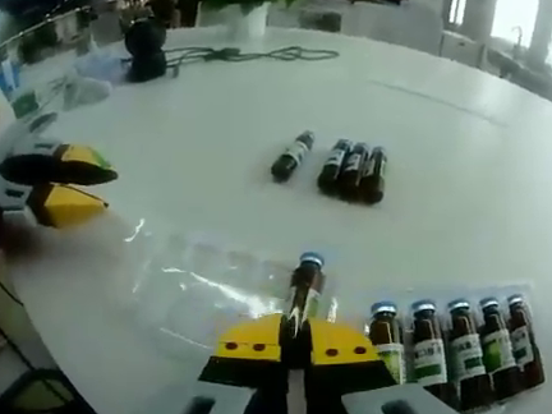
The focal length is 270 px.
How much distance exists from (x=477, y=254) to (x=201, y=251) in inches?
8.32

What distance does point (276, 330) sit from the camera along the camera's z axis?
9.4 cm

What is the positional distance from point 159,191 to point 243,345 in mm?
184

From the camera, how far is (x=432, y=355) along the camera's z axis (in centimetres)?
10.7

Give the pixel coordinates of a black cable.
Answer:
(238, 56)

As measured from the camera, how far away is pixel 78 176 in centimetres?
17.3

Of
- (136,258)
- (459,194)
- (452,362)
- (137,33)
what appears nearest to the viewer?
(452,362)

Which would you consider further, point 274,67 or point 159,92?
point 274,67

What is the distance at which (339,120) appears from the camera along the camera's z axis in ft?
1.063

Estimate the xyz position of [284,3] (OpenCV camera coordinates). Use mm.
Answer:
(9, -683, 721)

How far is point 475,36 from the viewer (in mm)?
2677

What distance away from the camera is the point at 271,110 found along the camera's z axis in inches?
13.66

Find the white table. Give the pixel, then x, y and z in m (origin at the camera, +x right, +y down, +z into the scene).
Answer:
[495,180], at (0.251, -0.026, 0.235)

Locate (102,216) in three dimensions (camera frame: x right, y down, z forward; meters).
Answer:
(-0.157, 0.011, 0.208)

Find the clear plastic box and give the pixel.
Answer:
(202, 285)

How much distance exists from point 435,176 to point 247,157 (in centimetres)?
19.3

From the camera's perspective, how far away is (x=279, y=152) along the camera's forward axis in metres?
0.271

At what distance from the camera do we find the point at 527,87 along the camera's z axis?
0.963m

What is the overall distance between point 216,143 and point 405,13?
150.2 cm

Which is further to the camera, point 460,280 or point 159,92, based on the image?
point 159,92
